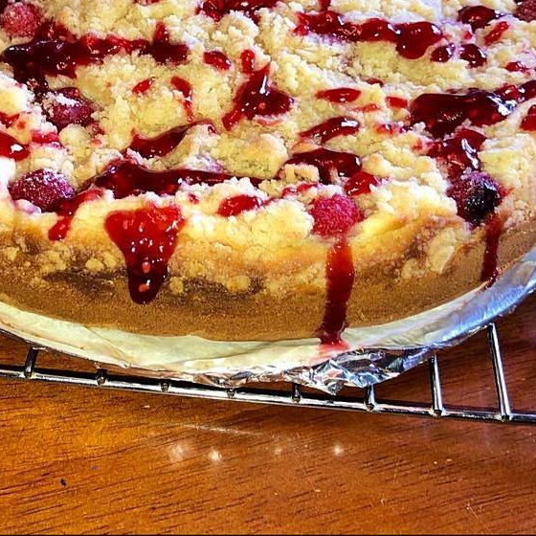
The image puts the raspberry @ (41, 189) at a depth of 41.1 cm.
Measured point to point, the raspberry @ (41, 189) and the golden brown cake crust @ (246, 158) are 6.4 cm apart.
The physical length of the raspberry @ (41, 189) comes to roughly 1.9 cm.
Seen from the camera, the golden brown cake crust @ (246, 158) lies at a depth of 42.6 cm.
